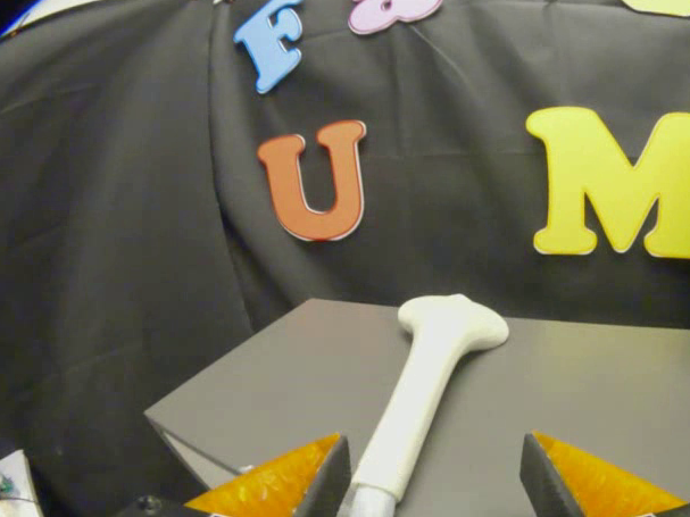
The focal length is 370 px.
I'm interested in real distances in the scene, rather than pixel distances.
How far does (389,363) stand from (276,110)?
79.3 cm

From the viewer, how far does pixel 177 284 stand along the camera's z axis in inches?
34.23

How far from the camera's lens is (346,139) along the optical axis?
31.29 inches

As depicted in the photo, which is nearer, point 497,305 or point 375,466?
point 375,466

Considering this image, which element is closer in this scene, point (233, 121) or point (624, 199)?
point (624, 199)

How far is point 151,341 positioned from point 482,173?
2.838 feet

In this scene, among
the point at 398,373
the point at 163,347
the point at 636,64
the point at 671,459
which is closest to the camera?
the point at 671,459

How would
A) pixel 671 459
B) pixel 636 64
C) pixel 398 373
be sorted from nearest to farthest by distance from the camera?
1. pixel 671 459
2. pixel 398 373
3. pixel 636 64

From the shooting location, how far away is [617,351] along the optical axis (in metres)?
0.296

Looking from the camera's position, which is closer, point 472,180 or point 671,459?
point 671,459

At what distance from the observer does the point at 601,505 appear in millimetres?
61

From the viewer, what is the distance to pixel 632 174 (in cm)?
49.7

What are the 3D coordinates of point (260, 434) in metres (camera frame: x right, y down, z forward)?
(-0.081, 0.164, 0.272)

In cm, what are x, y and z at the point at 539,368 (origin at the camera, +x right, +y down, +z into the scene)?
(18.4, 12.2, 30.2)

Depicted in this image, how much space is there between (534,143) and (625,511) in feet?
2.281

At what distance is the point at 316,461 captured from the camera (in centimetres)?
11.7

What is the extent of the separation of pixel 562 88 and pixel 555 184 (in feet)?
0.753

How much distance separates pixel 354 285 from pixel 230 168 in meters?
0.494

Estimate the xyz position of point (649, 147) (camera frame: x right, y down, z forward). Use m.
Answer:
(0.524, -0.262, 0.465)

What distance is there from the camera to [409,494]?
0.183m

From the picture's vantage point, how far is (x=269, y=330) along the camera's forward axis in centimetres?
49.1

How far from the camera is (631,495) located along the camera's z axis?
6.0cm

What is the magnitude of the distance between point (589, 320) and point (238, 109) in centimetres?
105.3
